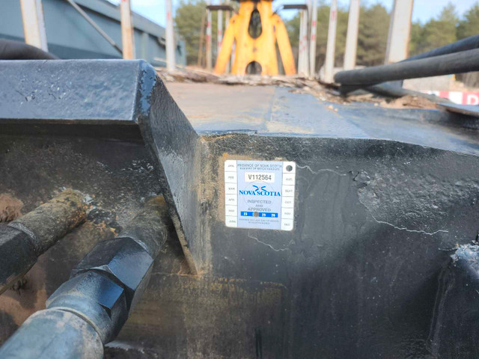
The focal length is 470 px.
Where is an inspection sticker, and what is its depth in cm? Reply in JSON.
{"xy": [260, 194], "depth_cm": 68.1}
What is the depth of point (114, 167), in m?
0.669
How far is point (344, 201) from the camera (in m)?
0.665
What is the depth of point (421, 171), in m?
0.636
